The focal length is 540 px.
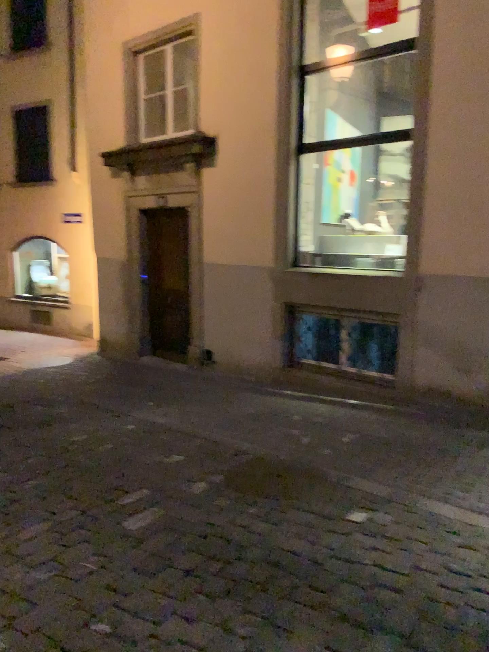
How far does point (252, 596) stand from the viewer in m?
2.32

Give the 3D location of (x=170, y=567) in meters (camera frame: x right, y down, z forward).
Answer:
(-0.35, 1.18, 2.57)

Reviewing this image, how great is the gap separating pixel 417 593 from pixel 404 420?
2640mm

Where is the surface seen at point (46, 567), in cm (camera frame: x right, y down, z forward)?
(-94, 119, 258)

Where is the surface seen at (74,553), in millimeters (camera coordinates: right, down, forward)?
(-853, 1175, 2717)

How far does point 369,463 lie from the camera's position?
3.91 meters

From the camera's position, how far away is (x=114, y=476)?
3.76 m

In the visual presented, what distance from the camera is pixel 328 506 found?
323 cm

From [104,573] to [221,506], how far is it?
895mm

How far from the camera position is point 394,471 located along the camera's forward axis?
3756 millimetres

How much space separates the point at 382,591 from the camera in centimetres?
234

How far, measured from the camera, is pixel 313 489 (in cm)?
350

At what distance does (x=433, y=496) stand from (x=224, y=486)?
132cm

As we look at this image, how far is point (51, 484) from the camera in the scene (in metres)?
3.64

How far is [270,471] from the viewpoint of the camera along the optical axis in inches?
151
